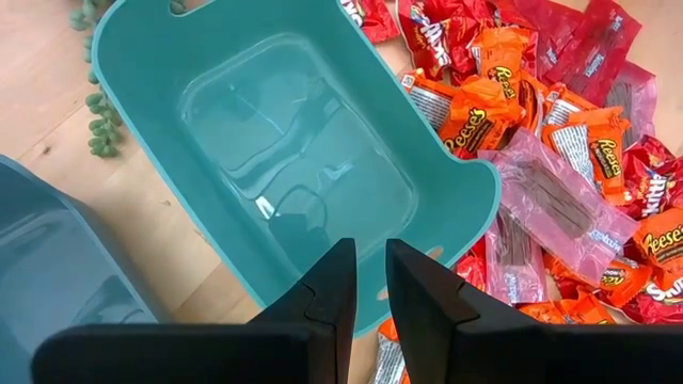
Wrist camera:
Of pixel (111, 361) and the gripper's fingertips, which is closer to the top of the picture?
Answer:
The gripper's fingertips
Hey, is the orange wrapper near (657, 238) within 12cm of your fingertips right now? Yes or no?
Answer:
No
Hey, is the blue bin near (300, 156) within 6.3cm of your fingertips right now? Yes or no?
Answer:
No
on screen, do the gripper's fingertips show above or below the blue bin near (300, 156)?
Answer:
Below
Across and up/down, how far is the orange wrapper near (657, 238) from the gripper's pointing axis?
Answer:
Right: 23.6cm and down: 6.8cm
